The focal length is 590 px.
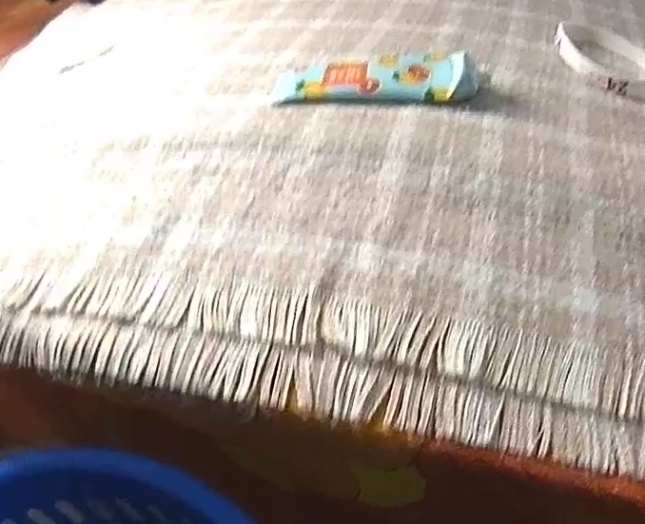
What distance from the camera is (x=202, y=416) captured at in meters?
0.198

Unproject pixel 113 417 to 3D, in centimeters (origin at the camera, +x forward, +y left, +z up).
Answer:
(23.0, 8.9, -6.3)

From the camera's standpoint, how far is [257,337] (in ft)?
0.648

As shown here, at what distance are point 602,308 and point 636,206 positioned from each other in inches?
2.31

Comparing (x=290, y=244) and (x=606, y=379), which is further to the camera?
(x=290, y=244)

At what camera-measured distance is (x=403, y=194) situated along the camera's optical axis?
0.237 meters

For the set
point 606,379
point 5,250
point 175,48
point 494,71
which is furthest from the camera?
point 175,48

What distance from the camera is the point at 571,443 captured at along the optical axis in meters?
0.161

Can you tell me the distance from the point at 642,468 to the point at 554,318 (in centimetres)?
5.9

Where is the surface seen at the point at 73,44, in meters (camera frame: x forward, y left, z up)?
(0.411, 0.187, 0.182)

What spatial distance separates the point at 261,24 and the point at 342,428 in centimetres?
29.0

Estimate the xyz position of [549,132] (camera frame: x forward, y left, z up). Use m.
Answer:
(0.257, -0.104, 0.065)

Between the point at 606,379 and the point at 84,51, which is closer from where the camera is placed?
the point at 606,379

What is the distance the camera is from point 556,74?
29.6cm

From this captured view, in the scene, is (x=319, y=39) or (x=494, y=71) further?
(x=319, y=39)

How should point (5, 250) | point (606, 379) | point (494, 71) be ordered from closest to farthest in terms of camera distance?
point (606, 379) → point (5, 250) → point (494, 71)

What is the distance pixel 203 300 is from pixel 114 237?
61 mm

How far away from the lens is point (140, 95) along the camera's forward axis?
1.061ft

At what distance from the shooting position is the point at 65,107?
1.097 feet

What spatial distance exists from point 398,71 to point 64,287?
18.8cm

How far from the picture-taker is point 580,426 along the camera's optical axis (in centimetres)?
16.5

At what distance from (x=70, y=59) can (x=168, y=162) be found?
0.625 feet

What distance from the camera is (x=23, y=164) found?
301mm
